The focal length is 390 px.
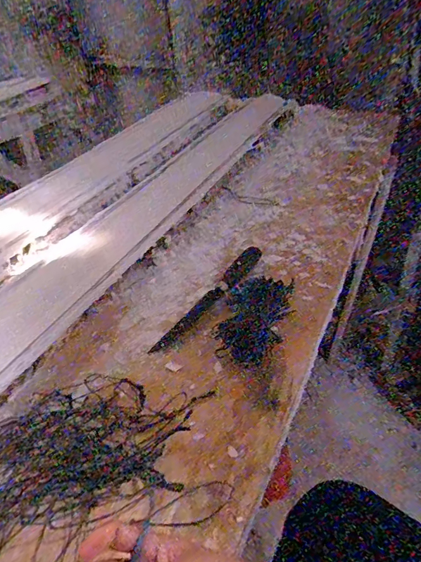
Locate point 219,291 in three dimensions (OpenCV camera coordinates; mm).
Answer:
(13, 17, 600)

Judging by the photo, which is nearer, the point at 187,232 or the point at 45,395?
the point at 45,395

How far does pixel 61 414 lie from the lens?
1.390ft

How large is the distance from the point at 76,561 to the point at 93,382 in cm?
18.8

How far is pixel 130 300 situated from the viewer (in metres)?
0.60

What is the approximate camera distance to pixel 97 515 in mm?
346

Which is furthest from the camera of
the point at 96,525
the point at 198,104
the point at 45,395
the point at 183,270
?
the point at 198,104

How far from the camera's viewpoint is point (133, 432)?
41.0cm

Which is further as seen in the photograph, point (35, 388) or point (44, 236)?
point (44, 236)

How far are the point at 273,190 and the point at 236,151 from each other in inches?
6.43

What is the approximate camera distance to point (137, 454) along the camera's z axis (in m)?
0.39

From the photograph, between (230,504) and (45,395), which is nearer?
(230,504)

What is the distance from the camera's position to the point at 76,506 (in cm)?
35.1

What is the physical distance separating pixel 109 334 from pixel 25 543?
267 millimetres

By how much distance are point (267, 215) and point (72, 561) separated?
0.69m

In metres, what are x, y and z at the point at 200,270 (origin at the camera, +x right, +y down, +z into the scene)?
(-0.018, -0.017, 0.670)

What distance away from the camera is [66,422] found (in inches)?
16.39

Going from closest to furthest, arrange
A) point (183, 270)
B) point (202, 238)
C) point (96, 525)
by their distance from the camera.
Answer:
point (96, 525), point (183, 270), point (202, 238)

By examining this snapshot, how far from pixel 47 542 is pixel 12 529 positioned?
0.04 meters

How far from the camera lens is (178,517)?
348 millimetres

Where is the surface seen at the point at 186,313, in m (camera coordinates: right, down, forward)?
(-0.036, 0.050, 0.580)

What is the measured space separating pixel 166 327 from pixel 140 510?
0.26 m

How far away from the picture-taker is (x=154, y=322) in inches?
22.47
